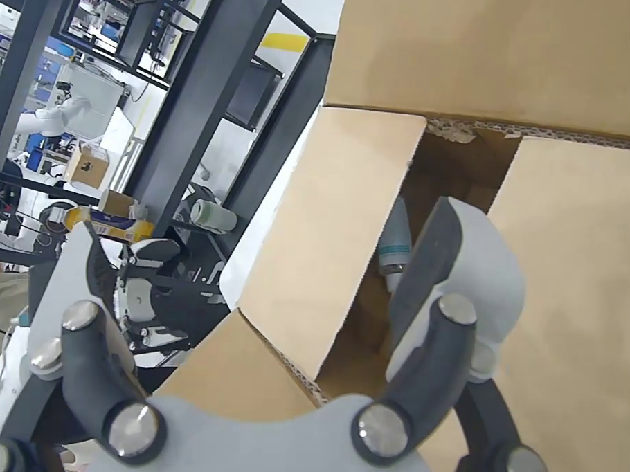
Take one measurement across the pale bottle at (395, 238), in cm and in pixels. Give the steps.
Real size ≈ 10.2 cm
Edges: (387, 289), (402, 199)
Apparent size = √((402 - 387)² + (289 - 199)²) = 91 px
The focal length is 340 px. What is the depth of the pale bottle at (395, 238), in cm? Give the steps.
Depth = focal length · real size / apparent size = 340 · 10.2 / 91 = 38.1 cm
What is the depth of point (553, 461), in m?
0.146
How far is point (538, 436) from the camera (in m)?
0.154
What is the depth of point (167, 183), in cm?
76.8
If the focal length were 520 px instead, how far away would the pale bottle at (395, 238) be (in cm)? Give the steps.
Depth = focal length · real size / apparent size = 520 · 10.2 / 91 = 58.3 cm
